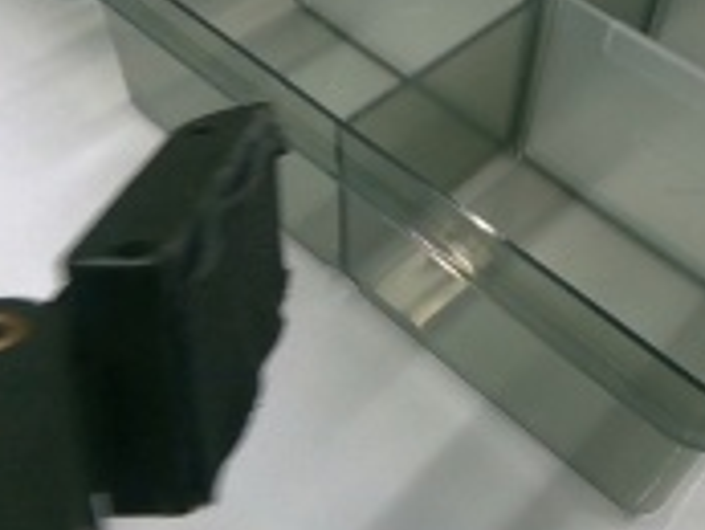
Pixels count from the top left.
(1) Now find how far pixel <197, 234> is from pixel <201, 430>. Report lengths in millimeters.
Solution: 17 mm.
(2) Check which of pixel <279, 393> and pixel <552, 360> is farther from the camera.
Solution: Pixel <279, 393>.
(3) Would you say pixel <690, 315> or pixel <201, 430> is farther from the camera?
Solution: Pixel <690, 315>.
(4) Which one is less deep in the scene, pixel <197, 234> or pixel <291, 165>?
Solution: Pixel <197, 234>.
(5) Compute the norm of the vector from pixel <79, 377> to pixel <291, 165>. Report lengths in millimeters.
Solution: 76 mm.
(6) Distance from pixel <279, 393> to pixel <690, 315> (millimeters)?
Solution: 73 mm.
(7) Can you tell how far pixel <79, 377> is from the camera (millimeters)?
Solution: 75 mm.
